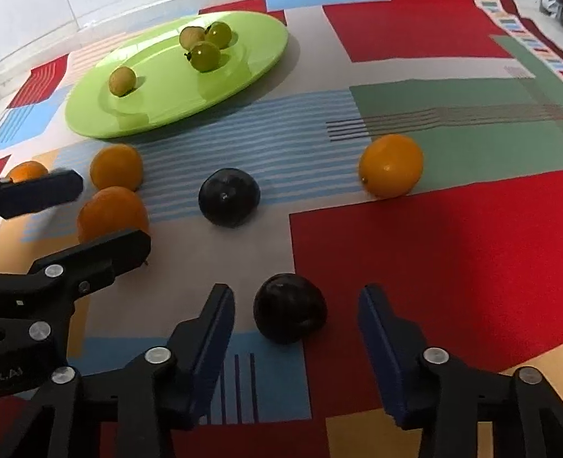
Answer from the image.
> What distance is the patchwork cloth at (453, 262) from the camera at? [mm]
142 mm
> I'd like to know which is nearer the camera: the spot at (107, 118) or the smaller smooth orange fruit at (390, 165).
the smaller smooth orange fruit at (390, 165)
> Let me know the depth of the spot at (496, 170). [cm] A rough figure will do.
17 cm
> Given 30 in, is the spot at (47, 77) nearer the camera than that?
yes
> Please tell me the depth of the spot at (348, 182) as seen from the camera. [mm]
178 mm
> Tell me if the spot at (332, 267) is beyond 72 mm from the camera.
yes
